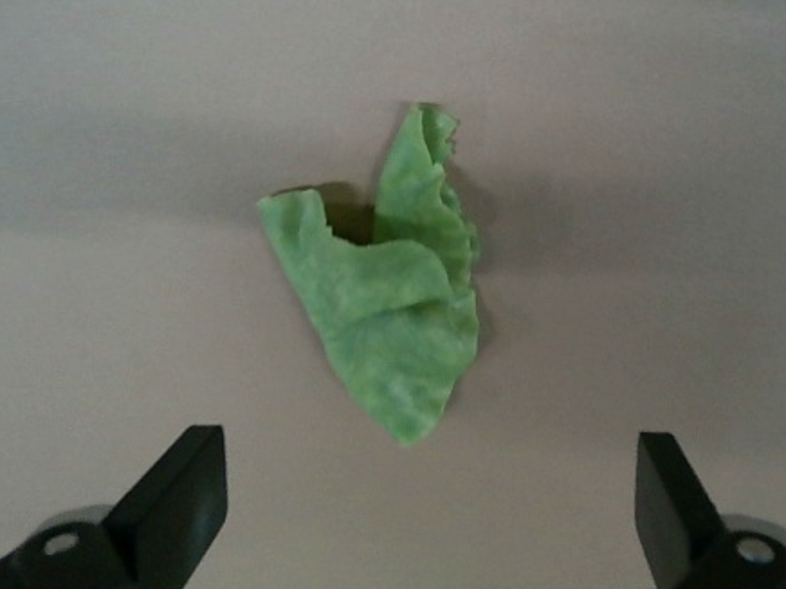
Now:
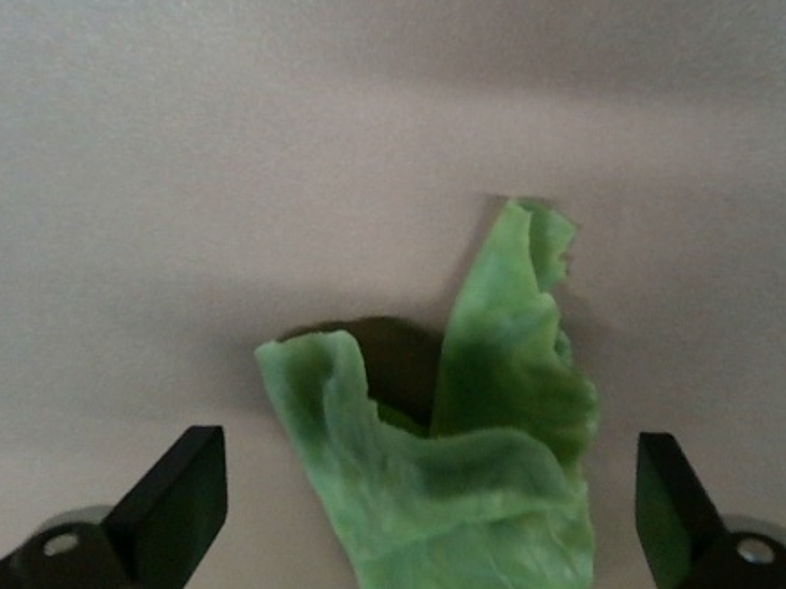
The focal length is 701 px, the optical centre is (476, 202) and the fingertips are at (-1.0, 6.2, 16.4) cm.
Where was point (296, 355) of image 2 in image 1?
[281, 204]
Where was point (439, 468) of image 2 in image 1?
[371, 268]
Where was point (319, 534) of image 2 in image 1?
[303, 324]
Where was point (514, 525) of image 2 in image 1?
[424, 313]
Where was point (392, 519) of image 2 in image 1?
[344, 305]
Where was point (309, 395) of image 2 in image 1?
[289, 228]
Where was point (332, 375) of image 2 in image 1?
[304, 215]
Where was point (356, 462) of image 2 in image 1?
[320, 269]
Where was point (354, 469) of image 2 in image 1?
[320, 275]
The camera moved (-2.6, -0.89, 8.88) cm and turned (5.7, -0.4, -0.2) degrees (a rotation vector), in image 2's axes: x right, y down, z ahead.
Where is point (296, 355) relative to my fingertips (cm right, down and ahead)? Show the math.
In image 1: (281, 204)
Lens distortion: small
With the camera's turn undone = (281, 204) rotated by (-5.7, 0.4, 0.2) degrees = (285, 273)
Parallax in y = 273 − 355 = -82 px
Pixels from centre = 273 − 202 = 71 px
Depth = (focal length × move down − pixels from centre × move ahead) ÷ parallax = (701 × (-0.89) − 71 × 8.88) ÷ (-82) = (-623.89 − 630.48) ÷ (-82) = -1254.37 ÷ (-82) = 15.3 cm
Right of the camera = (x − centre x) × depth ÷ focal length = (296 − 476) × 15.3 ÷ 701 = -3.9 cm
Down from the camera = (y − centre y) × depth ÷ focal length = (355 − 202) × 15.3 ÷ 701 = 3.3 cm
Offset = (right, down, depth) − fingertips = (-3.9, 3.3, 15.3) − (-1.0, 6.2, 16.4) = (-2.9, -2.9, -1.1) cm
Is that point where the fingertips would close? no
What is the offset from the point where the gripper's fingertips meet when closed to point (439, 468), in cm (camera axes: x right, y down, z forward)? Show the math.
In image 1: (371, 268)
Lens distortion: small
With the camera's turn undone = (371, 268) rotated by (-5.7, 0.4, 0.2) degrees = (374, 339)
Parallax in y = 339 − 468 = -129 px
Pixels from centre = 339 − 202 = 137 px
Depth = (focal length × move down − pixels from centre × move ahead) ÷ parallax = (701 × (-0.89) − 137 × 8.88) ÷ (-129) = (-623.89 − 1216.56) ÷ (-129) = -1840.45 ÷ (-129) = 14.3 cm
Right of the camera = (x − centre x) × depth ÷ focal length = (439 − 476) × 14.3 ÷ 701 = -0.8 cm
Down from the camera = (y − centre y) × depth ÷ focal length = (468 − 202) × 14.3 ÷ 701 = 5.4 cm
Offset = (right, down, depth) − fingertips = (-0.8, 5.4, 14.3) − (-1.0, 6.2, 16.4) = (0.2, -0.8, -2.1) cm
Is that point where the fingertips would close? yes
